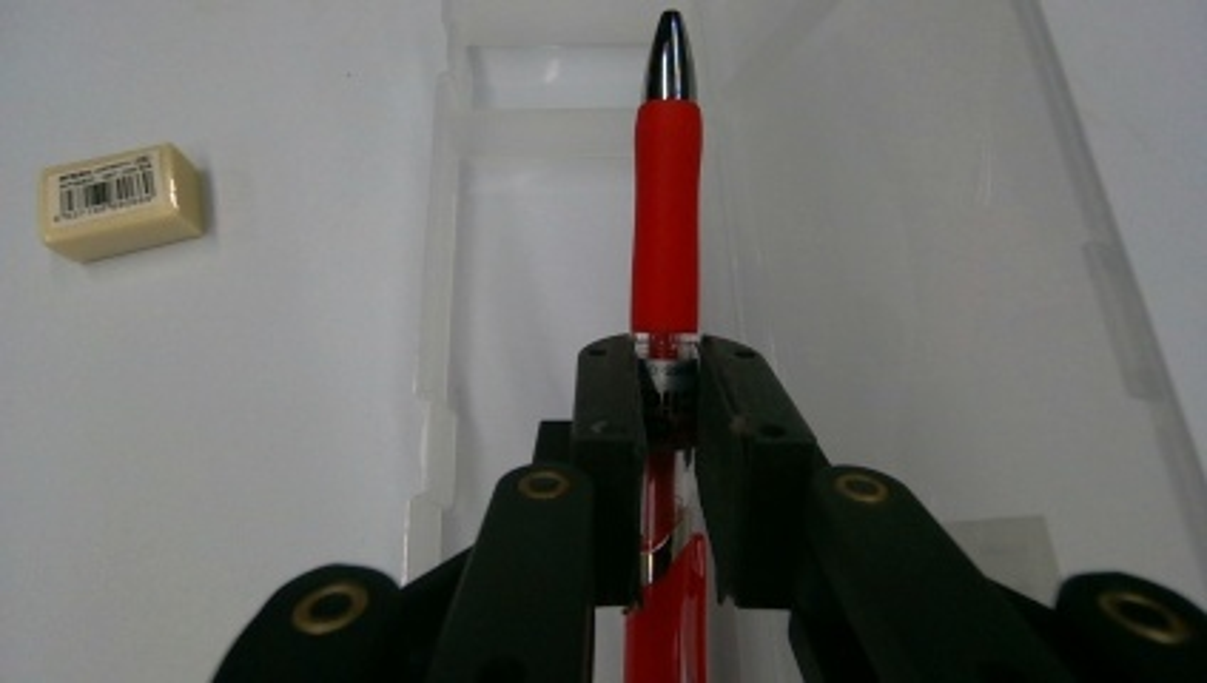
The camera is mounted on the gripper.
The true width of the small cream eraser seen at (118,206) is 0.024 m.
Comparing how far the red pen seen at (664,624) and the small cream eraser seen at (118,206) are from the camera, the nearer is the red pen.
